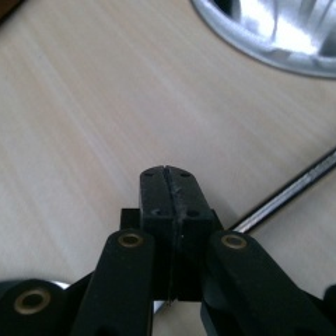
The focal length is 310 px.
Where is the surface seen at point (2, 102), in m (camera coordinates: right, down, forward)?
(-0.082, -0.032, 0.142)

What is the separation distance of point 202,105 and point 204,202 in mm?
69

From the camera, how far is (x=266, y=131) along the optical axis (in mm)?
134

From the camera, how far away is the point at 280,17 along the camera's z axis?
15.1 centimetres

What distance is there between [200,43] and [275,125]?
5.4cm

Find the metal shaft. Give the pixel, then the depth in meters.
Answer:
[328,168], 0.124 meters

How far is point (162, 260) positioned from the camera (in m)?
0.076

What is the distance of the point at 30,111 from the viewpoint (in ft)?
0.458

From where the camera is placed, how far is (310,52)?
145 millimetres

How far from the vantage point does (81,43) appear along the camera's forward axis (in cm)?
15.3

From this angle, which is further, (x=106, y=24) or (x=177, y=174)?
(x=106, y=24)

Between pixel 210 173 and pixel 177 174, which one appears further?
pixel 210 173

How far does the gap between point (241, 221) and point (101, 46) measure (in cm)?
10.8

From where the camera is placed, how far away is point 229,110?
138mm

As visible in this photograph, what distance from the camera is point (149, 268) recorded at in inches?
2.39

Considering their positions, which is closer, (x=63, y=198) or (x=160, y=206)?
(x=160, y=206)

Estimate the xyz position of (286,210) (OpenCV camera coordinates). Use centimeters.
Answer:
(4.5, 1.6, 12.2)

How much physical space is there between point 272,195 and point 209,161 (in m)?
0.028
